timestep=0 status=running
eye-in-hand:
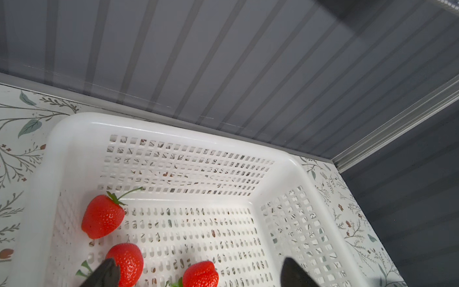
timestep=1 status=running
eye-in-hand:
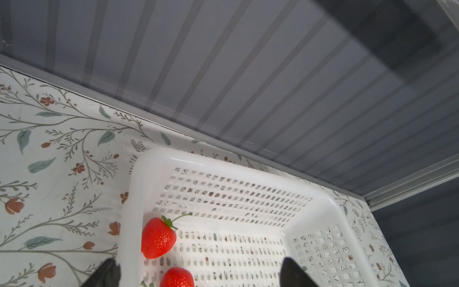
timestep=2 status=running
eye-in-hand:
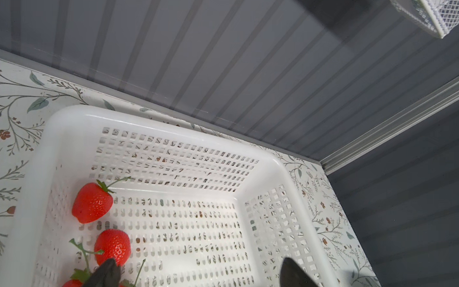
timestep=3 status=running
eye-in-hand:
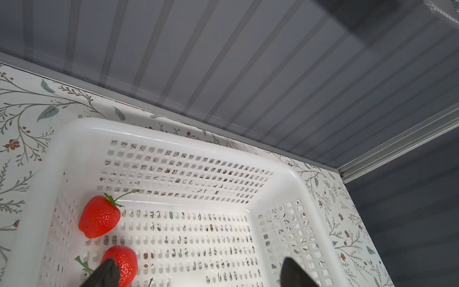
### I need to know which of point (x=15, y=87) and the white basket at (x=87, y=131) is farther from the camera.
Point (x=15, y=87)

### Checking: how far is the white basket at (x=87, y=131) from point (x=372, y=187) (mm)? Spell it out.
Seven hundred eighty-nine millimetres

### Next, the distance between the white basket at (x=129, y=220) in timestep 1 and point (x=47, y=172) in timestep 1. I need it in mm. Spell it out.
One hundred fifty-two millimetres

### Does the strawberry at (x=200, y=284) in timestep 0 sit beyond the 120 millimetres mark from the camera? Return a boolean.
True

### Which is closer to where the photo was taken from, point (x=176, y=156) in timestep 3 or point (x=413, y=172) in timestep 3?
Point (x=176, y=156) in timestep 3

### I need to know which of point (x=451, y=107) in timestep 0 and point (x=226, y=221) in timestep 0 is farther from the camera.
Point (x=451, y=107) in timestep 0

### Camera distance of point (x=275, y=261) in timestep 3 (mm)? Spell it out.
Three hundred fifty-seven millimetres

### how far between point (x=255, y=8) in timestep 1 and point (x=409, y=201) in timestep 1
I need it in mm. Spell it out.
Seven hundred twenty millimetres

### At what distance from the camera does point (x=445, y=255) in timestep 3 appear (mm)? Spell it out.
Five hundred eighty-six millimetres

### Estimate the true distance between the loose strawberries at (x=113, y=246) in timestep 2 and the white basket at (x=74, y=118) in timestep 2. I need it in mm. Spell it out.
One hundred thirty millimetres

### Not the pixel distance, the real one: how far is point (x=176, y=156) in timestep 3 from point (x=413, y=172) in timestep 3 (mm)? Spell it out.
Six hundred eighty-six millimetres

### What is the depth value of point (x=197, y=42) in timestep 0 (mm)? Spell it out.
Three hundred forty-seven millimetres

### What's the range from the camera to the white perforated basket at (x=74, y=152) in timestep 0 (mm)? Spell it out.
One hundred seventy-nine millimetres

